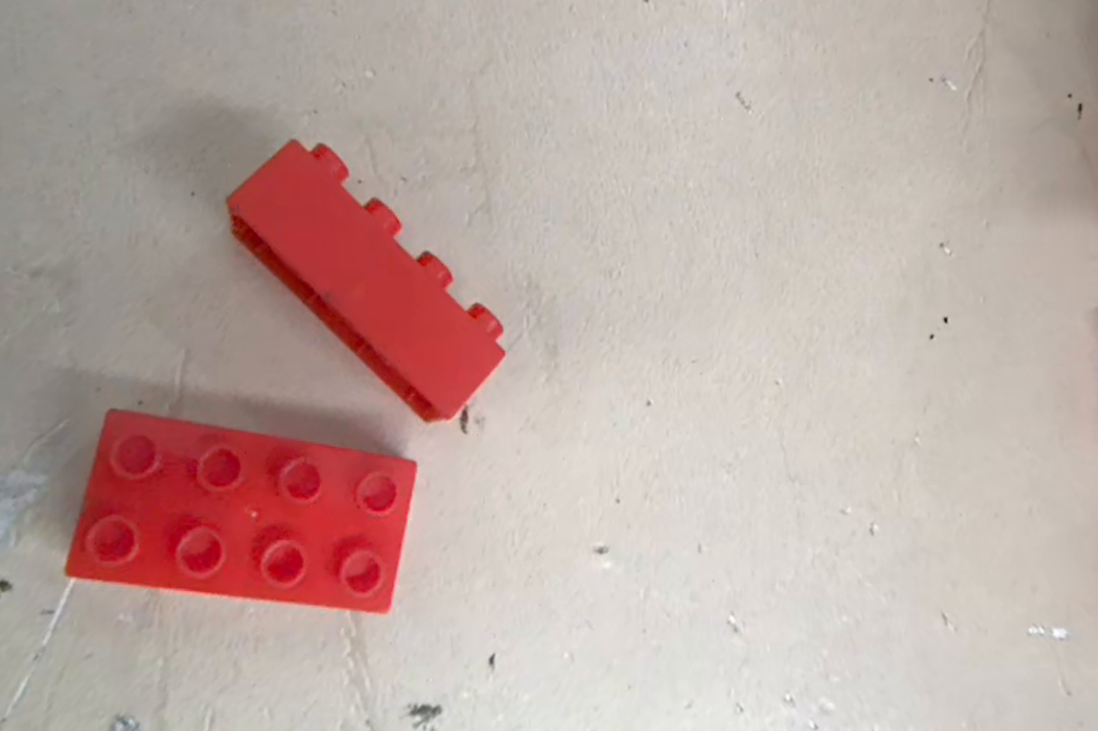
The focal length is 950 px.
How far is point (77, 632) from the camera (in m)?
0.20
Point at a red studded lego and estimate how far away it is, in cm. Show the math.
Location: (317, 235)
Endpoints: (261, 170), (477, 386)
Size in the image = √((477 − 261)² + (386 − 170)²) = 305 px
Real size ≈ 6.2 cm
Distance = focal length × real size / size in the image = 950 × 6.2 / 305 = 19.3 cm
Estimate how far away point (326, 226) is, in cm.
20.4
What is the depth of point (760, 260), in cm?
27.9
